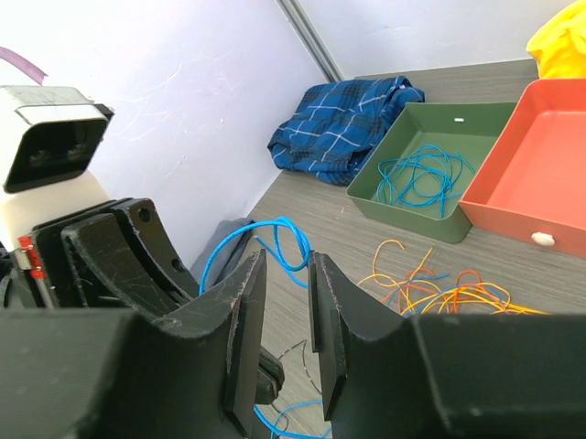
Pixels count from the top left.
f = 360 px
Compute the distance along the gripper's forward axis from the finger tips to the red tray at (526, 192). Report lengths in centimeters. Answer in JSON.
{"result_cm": 23.3}
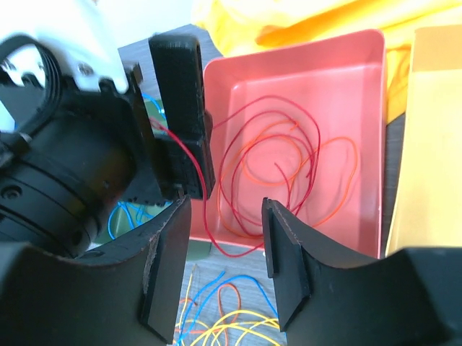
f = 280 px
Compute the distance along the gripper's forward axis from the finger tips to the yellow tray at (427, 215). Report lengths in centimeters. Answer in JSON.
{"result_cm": 4.7}
